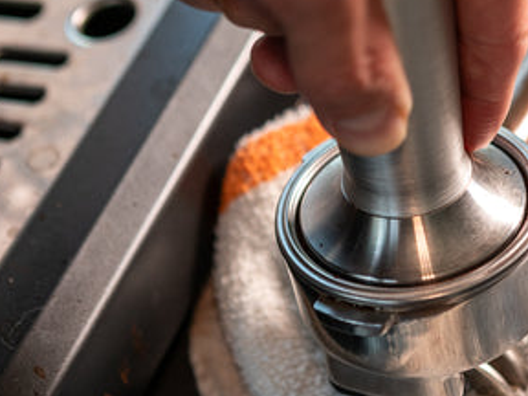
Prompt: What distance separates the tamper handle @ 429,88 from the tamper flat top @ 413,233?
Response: 5.0 centimetres.

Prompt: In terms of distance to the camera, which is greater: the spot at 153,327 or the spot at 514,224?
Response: The spot at 153,327.

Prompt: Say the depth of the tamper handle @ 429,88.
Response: 31.3 centimetres.

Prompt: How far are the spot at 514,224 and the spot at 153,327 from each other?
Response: 13.0 centimetres.

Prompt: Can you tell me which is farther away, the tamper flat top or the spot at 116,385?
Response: The spot at 116,385.

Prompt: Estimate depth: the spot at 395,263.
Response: 34.9 centimetres.

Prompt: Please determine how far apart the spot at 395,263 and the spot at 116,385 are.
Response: 11.1 centimetres.

